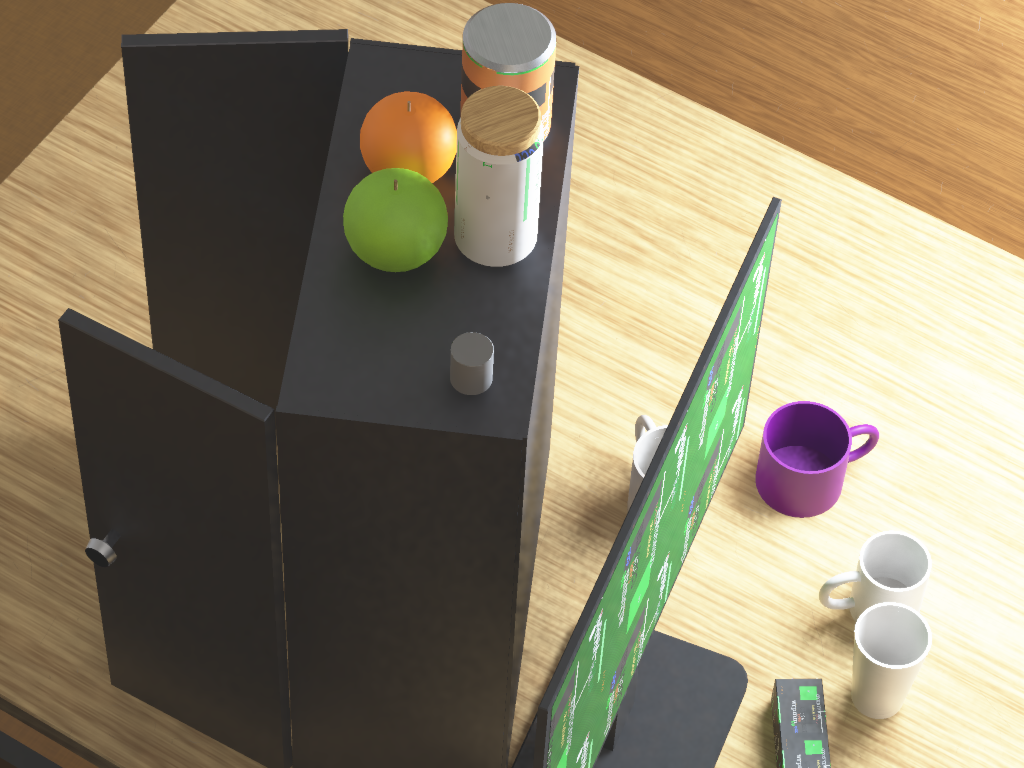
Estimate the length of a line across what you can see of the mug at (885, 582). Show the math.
True size ~ 9.7 cm
Opposite edges: (852, 616), (924, 545)
Apparent size = sqrt((924 - 852)**2 + (616 - 545)**2) = 101 px
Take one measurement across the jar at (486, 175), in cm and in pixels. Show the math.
True size ~ 6.4 cm
Opposite edges: (456, 174), (540, 178)
Apparent size = sqrt((540 - 456)**2 + (178 - 174)**2) = 84 px
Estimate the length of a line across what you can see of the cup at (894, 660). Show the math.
True size ~ 6.3 cm
Opposite edges: (853, 658), (922, 662)
Apparent size = sqrt((922 - 853)**2 + (662 - 658)**2) = 69 px
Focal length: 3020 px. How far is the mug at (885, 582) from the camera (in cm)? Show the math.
Distance = focal length * true size / apparent size = 3020 * 9.7 / 101 = 290.0 cm
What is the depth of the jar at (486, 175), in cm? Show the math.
Distance = focal length * true size / apparent size = 3020 * 6.4 / 84 = 230.1 cm
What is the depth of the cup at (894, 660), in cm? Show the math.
Distance = focal length * true size / apparent size = 3020 * 6.3 / 69 = 275.7 cm
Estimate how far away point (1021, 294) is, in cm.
309.6
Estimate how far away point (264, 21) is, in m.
3.283
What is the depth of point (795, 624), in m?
2.854
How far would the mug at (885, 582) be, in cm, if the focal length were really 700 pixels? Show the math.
Distance = focal length * true size / apparent size = 700 * 9.7 / 101 = 67.2 cm
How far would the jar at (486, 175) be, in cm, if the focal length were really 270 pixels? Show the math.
Distance = focal length * true size / apparent size = 270 * 6.4 / 84 = 20.6 cm
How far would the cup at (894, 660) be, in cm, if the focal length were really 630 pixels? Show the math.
Distance = focal length * true size / apparent size = 630 * 6.3 / 69 = 57.5 cm
